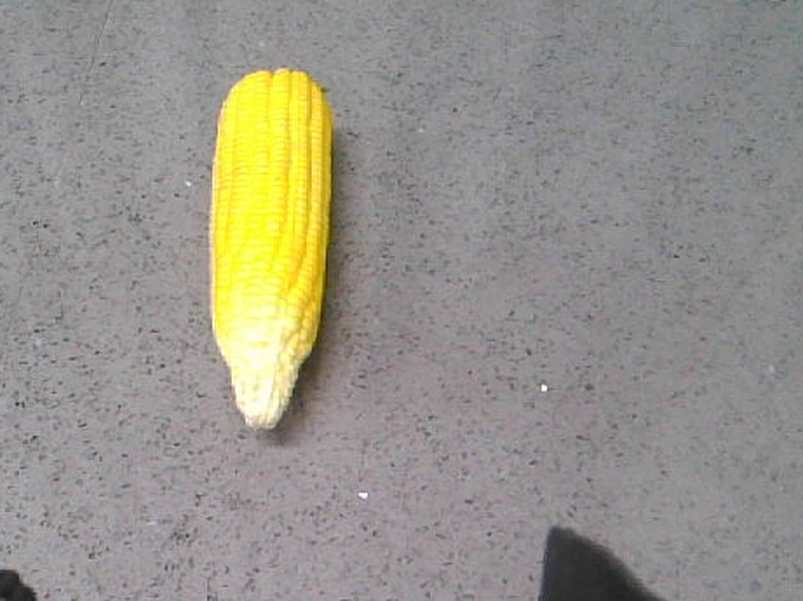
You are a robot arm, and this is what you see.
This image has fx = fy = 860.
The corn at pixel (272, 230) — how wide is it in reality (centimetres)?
About 4.7cm.
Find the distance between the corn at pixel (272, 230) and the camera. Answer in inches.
About 13.0in.
